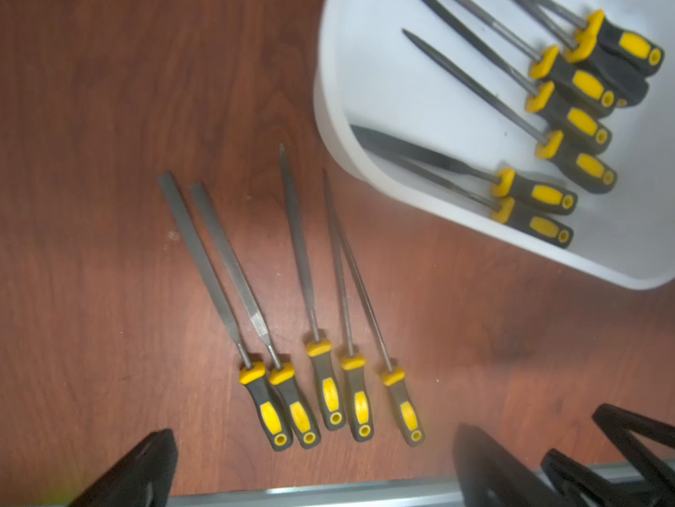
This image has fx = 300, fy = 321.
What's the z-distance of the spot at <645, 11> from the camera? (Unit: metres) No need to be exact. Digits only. 0.21
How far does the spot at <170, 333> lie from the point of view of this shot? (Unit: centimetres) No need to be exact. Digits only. 17
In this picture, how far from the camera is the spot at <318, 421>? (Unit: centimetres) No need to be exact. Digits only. 22
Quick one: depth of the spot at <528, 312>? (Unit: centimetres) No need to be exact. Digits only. 25
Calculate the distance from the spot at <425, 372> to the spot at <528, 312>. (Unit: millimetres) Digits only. 97
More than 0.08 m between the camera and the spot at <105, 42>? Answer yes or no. Yes.
